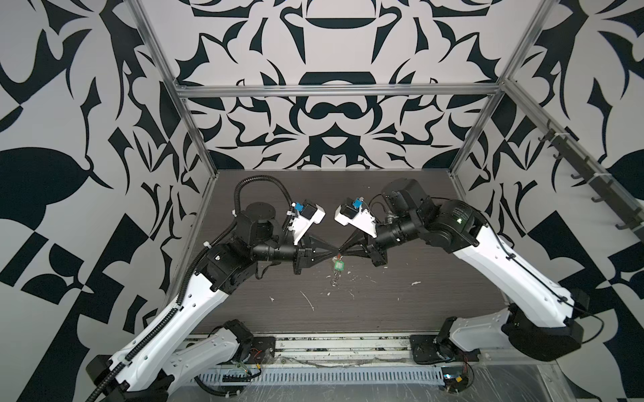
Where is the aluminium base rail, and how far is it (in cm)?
(293, 349), 76.3 cm
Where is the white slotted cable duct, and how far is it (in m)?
(310, 375), 0.713 m
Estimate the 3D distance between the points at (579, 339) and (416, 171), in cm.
95.5
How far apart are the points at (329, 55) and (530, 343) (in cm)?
92.0
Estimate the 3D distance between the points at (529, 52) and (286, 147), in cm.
94.5
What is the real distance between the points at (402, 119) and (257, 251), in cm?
85.1
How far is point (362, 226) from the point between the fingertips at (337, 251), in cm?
10.5
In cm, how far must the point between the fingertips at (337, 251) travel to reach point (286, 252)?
12.1
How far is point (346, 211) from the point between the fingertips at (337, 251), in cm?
12.8
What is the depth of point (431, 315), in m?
0.804
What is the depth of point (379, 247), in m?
0.520
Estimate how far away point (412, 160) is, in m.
1.246
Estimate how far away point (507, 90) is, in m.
0.893
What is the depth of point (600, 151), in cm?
61.6
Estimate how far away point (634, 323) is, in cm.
55.0
